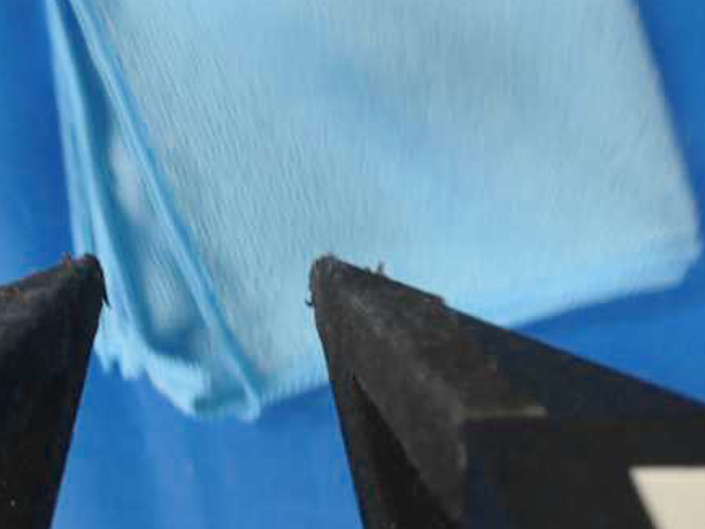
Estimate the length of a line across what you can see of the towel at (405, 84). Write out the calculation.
True size ≈ 15.3 cm
Endpoints: (65, 146), (644, 41)
Apparent size = √((644 − 65)² + (146 − 41)²) = 588 px
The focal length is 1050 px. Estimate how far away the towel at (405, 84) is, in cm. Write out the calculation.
Distance from the camera = focal length × true size / apparent size = 1050 × 15.3 / 588 = 27.3 cm
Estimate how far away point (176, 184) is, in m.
0.272
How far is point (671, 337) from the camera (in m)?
0.262
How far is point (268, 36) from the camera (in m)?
0.270
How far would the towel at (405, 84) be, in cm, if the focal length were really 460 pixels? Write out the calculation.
Distance from the camera = focal length × true size / apparent size = 460 × 15.3 / 588 = 12.0 cm
